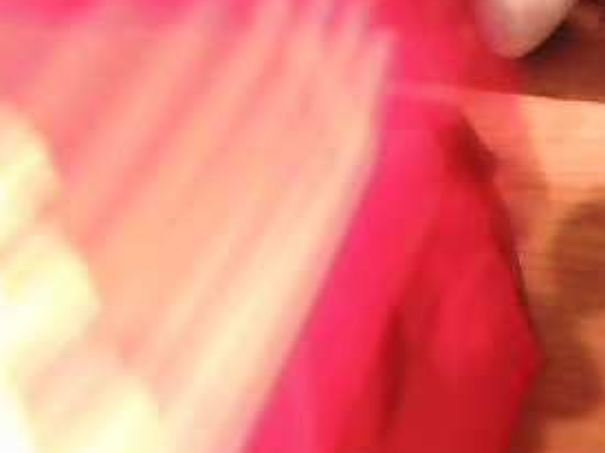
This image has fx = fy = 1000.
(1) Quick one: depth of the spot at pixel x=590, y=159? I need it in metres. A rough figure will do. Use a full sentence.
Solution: The camera sees the spot at pixel x=590, y=159 at a depth of 0.35 m.
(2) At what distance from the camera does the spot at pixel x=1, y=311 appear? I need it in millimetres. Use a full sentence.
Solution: The camera is separated from the spot at pixel x=1, y=311 by 237 mm.
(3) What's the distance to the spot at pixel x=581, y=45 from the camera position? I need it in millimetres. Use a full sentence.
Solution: Relative to the camera, the spot at pixel x=581, y=45 sits at a depth of 382 mm.
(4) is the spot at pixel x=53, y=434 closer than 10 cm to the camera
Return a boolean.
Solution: False
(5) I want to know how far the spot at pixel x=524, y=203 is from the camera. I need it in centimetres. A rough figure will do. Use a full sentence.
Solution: The z-distance from the camera to the spot at pixel x=524, y=203 is 35 cm.
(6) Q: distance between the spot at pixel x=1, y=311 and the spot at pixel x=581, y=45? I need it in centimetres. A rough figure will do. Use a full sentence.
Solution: As the crow flies, the spot at pixel x=1, y=311 to the spot at pixel x=581, y=45 is 24 cm.
